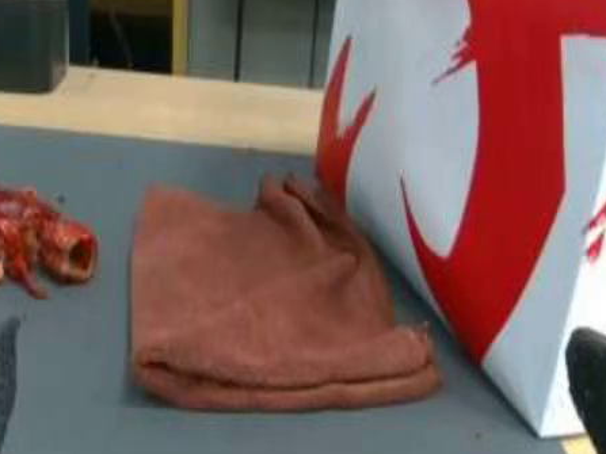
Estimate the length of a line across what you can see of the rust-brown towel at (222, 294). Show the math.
Real size ≈ 14.6 cm
Opposite edges: (130, 294), (391, 294)
Size in the image = 391 − 130 = 261 px
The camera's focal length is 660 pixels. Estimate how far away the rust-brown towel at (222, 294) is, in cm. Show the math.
Depth = focal length × real size ÷ size in the image = 660 × 14.6 ÷ 261 = 36.9 cm
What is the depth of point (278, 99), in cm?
83.1
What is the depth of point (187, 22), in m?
2.77
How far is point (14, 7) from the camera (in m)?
0.71
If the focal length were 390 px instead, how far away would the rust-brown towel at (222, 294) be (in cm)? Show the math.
Depth = focal length × real size ÷ size in the image = 390 × 14.6 ÷ 261 = 21.8 cm
